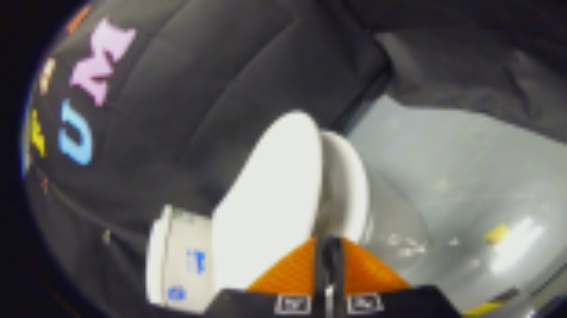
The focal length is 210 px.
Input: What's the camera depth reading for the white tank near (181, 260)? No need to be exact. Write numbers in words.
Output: forty-two centimetres
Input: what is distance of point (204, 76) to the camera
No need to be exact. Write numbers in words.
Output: sixty-three centimetres
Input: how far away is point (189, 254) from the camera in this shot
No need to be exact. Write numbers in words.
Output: forty-five centimetres
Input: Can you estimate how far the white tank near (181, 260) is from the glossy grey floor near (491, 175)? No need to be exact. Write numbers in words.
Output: eighty-seven centimetres
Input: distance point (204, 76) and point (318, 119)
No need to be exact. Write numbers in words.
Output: forty-eight centimetres
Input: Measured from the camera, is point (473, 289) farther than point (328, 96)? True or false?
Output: false
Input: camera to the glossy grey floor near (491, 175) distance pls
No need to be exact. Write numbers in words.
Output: thirty-six centimetres
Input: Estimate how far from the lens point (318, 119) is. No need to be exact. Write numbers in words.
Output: eighty-two centimetres
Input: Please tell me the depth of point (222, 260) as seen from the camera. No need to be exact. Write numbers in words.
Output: forty-one centimetres
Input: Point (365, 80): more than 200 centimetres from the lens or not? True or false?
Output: false
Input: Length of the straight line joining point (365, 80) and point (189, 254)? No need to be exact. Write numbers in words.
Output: ninety-four centimetres
